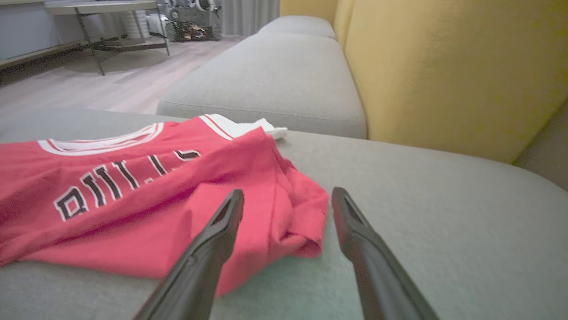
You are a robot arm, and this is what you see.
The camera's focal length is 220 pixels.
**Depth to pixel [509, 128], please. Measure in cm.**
40.5cm

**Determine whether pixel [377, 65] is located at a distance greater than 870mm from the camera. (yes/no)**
No

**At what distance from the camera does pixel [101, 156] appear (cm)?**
25.5cm

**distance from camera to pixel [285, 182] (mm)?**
218mm

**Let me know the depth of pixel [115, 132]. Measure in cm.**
34.1cm

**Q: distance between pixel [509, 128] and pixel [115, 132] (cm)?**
70.9cm

